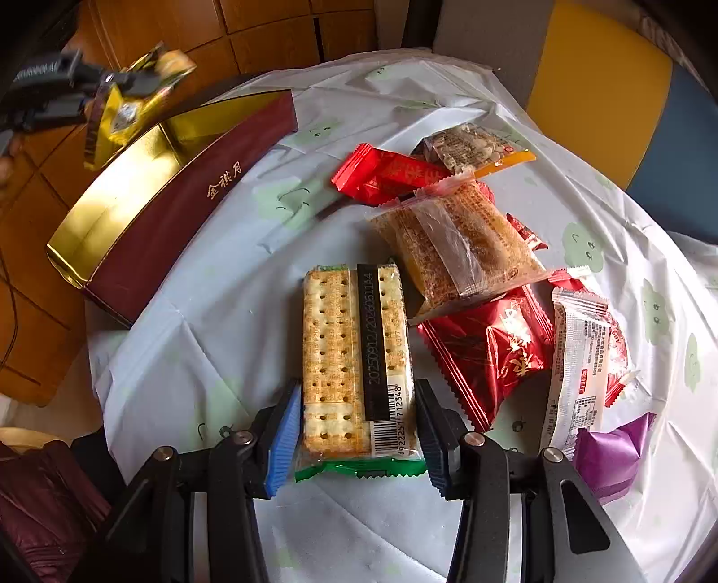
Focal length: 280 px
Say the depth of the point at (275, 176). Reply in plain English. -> The depth of the point at (275, 176) is 7.3 inches.
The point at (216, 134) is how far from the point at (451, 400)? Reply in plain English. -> The point at (216, 134) lies at a distance from the point at (451, 400) of about 16.4 inches.
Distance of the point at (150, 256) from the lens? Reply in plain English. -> The point at (150, 256) has a depth from the camera of 5.9 inches.
